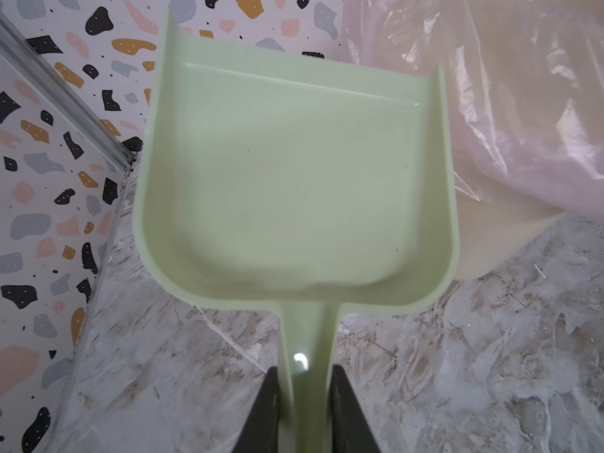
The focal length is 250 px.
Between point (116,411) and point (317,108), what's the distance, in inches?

approximately 16.0 in

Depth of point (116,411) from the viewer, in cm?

approximately 30.9 cm

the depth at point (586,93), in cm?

approximately 11.3 cm

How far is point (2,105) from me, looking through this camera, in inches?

approximately 15.5 in

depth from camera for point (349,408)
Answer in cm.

approximately 6.3 cm

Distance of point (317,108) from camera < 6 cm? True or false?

false

